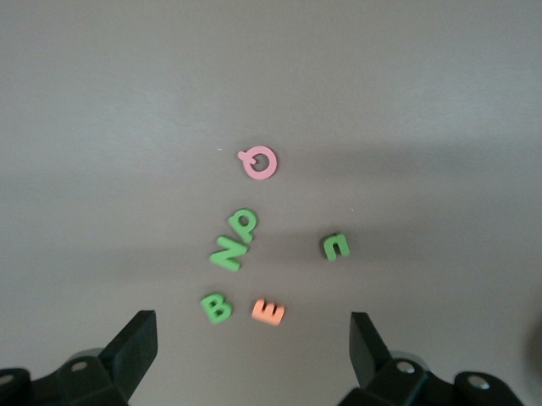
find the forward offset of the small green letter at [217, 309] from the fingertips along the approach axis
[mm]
184 mm
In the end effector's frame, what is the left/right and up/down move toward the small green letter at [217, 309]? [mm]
51 mm left, 65 mm down
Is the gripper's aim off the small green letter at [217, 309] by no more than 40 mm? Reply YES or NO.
NO
